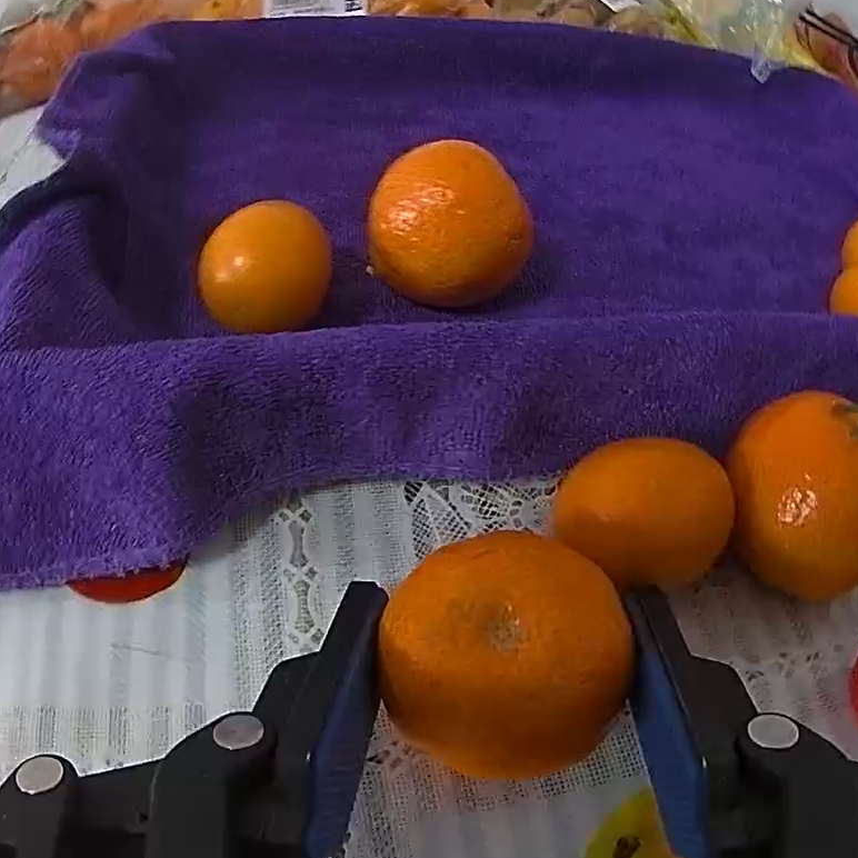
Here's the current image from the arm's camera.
**I'd like to know the width of the large orange mandarin @ (449, 226). Answer in a sentence.**
It's about 4.0cm across.

**How far does the purple towel lie from the point of view of this shot? Tell me briefly.**
Roughly 10.4cm from the viewpoint.

**What's the as-the-crow-flies distance from the large orange mandarin @ (449, 226) to the purple towel @ (98, 426)? Tell me briefly.**
Estimated: 8.9cm.

